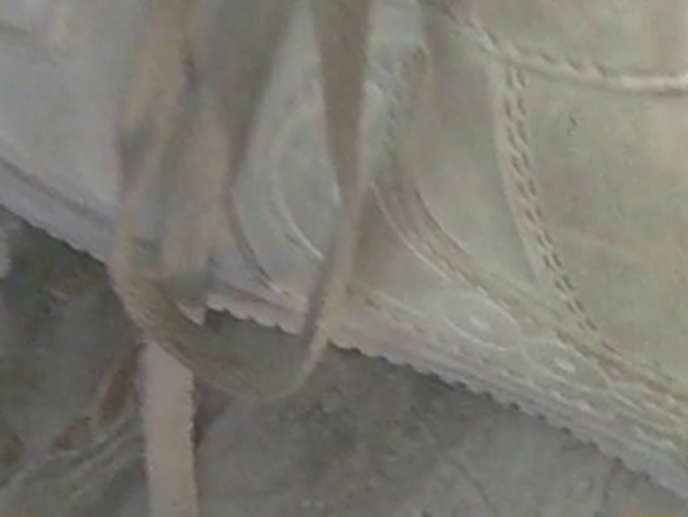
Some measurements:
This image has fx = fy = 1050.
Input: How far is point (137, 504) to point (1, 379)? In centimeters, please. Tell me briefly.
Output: Straight line: 3.5 cm.
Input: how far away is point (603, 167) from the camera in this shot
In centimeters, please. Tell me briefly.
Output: Maybe 10.4 cm.
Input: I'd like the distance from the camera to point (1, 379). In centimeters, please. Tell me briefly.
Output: 19.6 cm or so.
